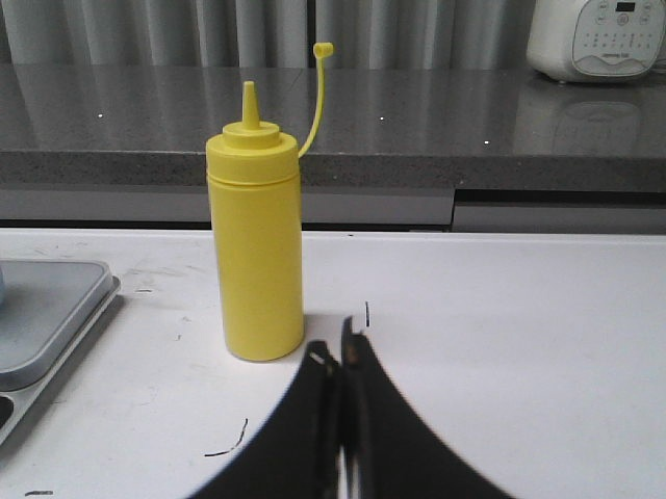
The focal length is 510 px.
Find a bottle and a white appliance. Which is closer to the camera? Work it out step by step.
Bottle: pixel (256, 250), depth ≈ 34.5 cm
White appliance: pixel (598, 36), depth ≈ 83.1 cm
Depths: 34.5 < 83.1
Closer to the camera: bottle
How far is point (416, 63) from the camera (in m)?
1.141
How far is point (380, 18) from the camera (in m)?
1.077
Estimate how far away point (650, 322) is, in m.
0.438
